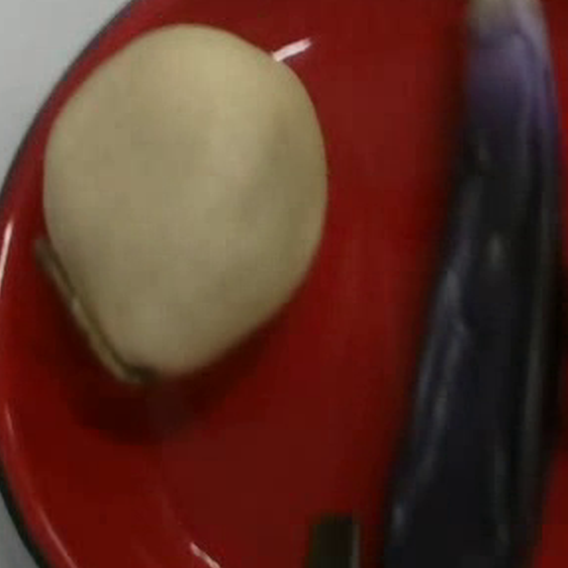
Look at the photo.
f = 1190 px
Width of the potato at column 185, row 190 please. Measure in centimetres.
8.0 cm
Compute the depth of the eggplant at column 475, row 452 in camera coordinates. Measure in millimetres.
284 mm
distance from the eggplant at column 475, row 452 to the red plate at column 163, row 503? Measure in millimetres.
96 mm
